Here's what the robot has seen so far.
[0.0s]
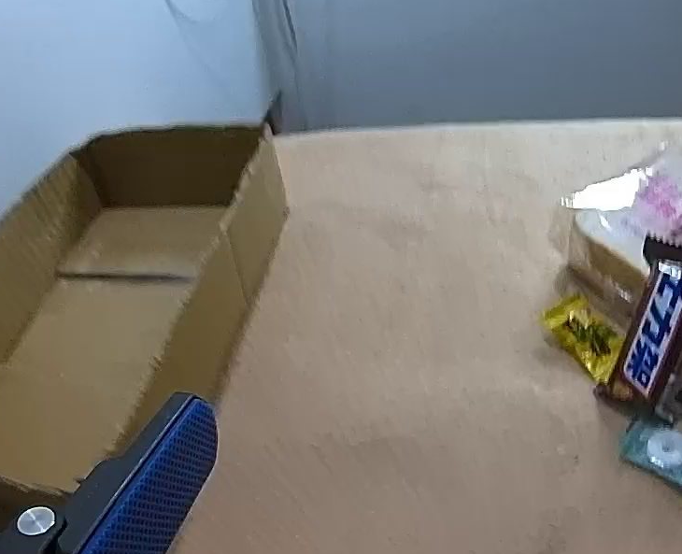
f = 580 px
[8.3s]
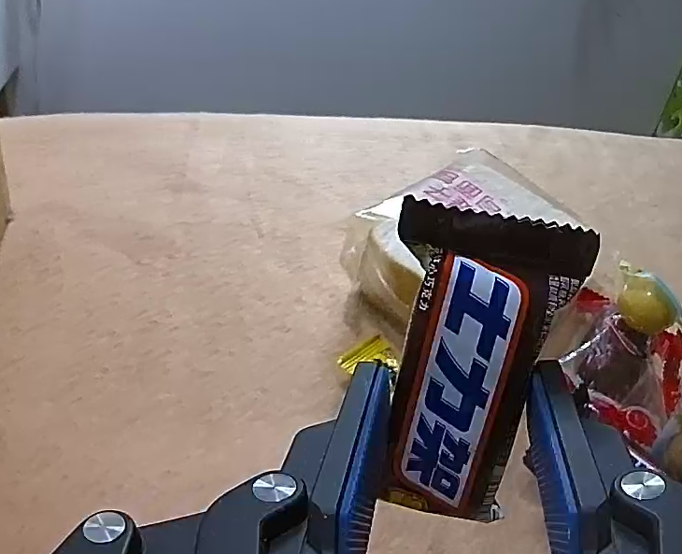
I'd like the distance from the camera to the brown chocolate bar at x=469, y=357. 11.1 centimeters
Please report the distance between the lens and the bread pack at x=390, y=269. 23.6 centimeters
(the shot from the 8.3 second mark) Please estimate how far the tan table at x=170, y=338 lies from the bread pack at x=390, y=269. 9.6 centimeters
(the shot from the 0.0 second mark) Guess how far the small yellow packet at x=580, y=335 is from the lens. 25.6 centimeters
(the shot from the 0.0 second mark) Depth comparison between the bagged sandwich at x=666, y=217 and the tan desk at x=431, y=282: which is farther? the tan desk
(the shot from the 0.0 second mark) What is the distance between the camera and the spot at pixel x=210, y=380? 27.9 centimeters
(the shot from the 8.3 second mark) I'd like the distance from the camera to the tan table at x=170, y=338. 22.9 centimeters
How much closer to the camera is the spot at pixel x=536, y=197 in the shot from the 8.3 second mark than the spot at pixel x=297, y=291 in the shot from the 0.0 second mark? 5.0 centimeters
